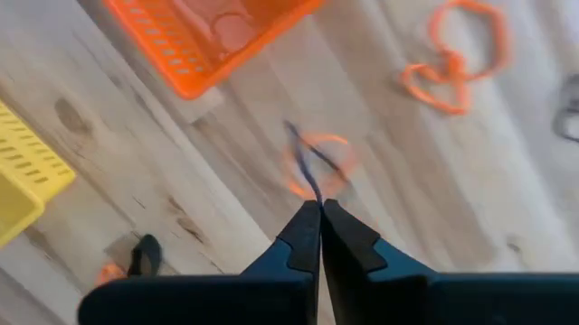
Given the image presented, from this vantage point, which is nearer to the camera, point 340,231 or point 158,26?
point 340,231

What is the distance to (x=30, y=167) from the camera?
20.1 cm

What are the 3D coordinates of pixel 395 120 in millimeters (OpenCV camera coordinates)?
(80, -34, 235)

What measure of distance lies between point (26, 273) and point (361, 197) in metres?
0.31

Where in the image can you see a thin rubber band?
(316, 168)

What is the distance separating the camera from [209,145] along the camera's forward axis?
23.8cm

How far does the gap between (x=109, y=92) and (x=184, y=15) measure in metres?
0.08

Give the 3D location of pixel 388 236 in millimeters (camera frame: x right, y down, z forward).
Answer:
(84, 66, 265)

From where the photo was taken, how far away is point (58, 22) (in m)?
0.21

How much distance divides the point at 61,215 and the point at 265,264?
0.28 m

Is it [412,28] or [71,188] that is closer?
[412,28]

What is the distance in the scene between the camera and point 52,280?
0.27 meters

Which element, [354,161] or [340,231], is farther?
[354,161]

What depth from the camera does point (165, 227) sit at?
258mm

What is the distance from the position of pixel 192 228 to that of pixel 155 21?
0.544 feet

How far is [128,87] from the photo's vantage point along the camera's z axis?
22.4 centimetres

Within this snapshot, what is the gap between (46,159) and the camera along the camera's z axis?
0.22 m

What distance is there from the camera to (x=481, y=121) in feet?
0.77
